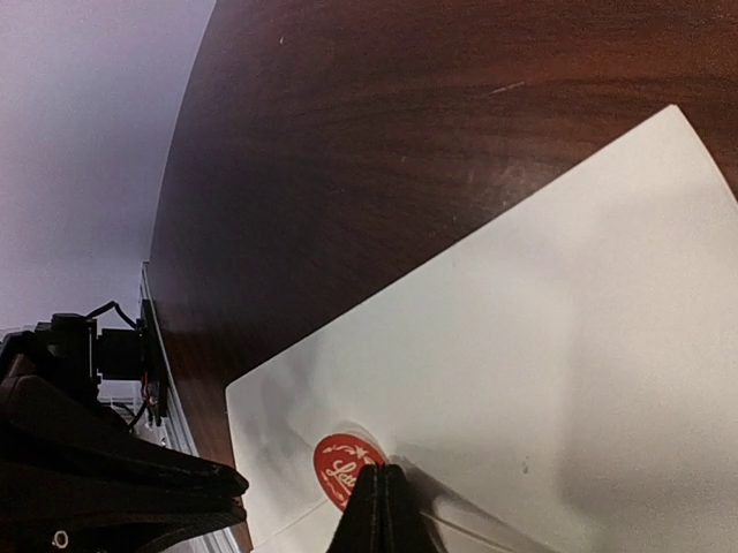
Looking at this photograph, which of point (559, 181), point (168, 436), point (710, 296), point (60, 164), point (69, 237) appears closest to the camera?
point (710, 296)

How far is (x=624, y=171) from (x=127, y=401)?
2.618 ft

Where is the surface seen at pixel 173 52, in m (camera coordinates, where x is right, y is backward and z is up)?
(-0.295, -0.457, 0.325)

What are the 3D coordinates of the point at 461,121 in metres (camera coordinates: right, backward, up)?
(0.022, -0.090, 0.038)

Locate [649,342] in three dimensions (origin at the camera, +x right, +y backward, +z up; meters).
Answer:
(0.046, -0.054, -0.011)

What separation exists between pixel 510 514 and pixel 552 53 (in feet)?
0.330

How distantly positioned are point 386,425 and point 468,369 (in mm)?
32

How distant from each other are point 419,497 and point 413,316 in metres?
0.048

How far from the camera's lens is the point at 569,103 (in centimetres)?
6.8

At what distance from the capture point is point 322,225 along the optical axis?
0.136 meters

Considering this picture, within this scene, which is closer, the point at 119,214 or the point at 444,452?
the point at 444,452

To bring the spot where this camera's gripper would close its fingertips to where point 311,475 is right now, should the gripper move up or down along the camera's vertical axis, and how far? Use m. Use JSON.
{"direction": "down", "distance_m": 0.018}

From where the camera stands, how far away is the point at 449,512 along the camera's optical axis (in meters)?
0.082

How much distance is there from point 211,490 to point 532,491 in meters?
0.084

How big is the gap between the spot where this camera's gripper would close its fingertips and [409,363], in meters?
0.033

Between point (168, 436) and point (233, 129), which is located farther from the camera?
point (168, 436)

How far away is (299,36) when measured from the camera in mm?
175

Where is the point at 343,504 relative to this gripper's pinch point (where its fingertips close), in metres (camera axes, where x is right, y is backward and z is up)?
(-0.011, -0.013, -0.015)

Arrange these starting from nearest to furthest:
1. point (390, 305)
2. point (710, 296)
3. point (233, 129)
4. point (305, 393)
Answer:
point (710, 296) → point (390, 305) → point (305, 393) → point (233, 129)

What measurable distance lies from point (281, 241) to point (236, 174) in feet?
0.283

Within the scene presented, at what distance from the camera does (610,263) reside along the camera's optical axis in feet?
0.200

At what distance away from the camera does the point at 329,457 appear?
10.9 centimetres

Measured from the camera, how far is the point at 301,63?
167mm

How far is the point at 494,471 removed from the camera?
0.074 meters

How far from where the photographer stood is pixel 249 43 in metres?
0.245

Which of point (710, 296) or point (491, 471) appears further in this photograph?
point (491, 471)

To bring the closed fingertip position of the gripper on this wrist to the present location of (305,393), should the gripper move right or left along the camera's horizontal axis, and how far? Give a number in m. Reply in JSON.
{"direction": "left", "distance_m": 0.027}
